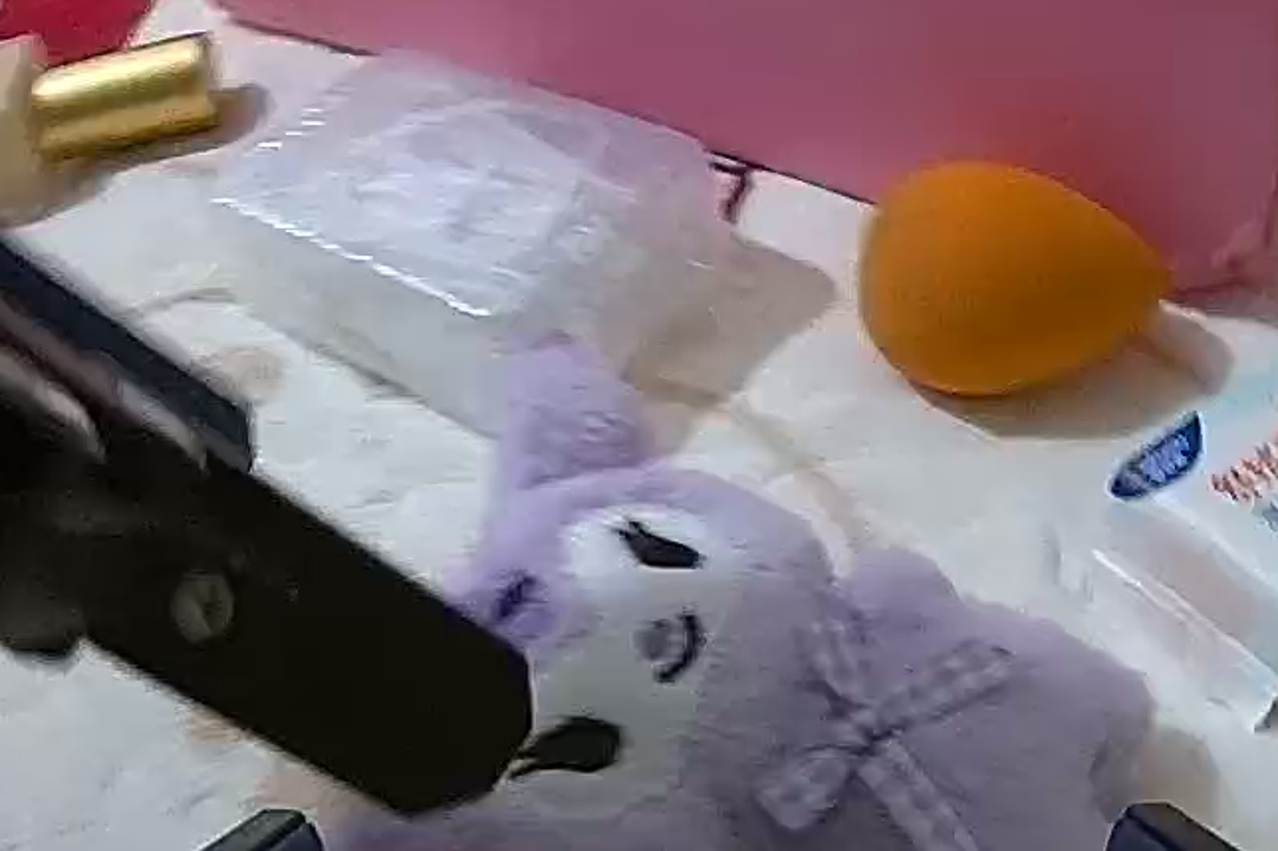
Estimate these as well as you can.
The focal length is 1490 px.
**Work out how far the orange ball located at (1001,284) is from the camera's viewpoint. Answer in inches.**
Estimated at 9 in.

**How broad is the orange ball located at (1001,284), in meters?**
0.05 m, roughly.

